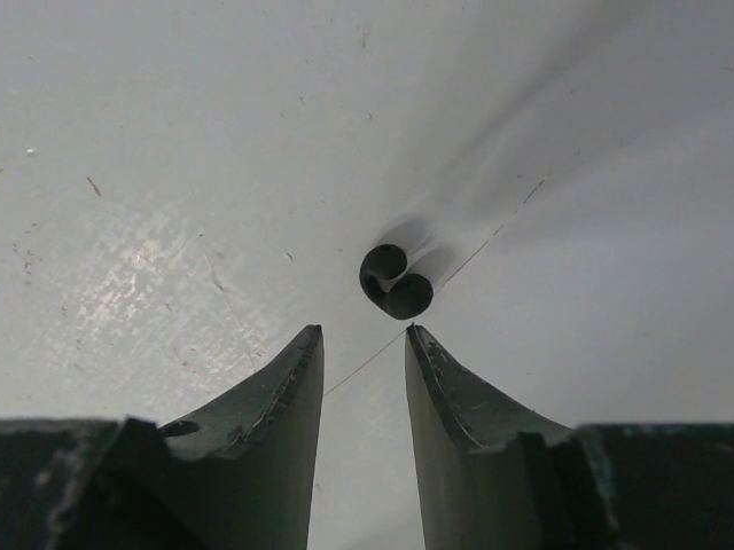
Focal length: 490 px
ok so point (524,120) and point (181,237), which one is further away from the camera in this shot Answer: point (181,237)
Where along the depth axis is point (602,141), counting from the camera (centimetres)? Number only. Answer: 13.7
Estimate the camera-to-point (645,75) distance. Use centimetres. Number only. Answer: 12.7
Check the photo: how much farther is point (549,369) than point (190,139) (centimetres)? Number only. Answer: 2.9
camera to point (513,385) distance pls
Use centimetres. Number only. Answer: 19.3
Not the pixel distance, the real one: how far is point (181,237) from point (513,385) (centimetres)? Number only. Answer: 13.8
